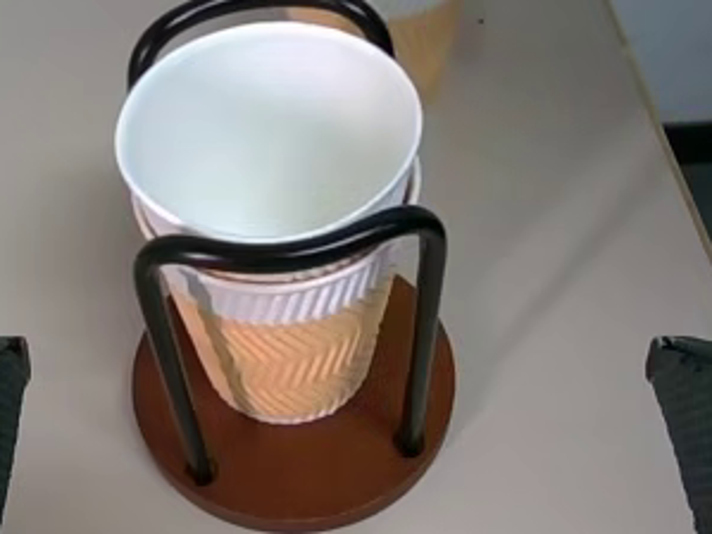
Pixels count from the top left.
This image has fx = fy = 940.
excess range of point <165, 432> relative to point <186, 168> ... 4.9cm
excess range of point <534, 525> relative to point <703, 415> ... 18.7cm
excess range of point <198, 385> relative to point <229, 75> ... 5.4cm
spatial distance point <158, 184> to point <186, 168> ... 1.2cm
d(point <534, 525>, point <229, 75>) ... 15.9cm
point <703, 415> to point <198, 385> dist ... 21.9cm
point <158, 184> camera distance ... 23.3cm
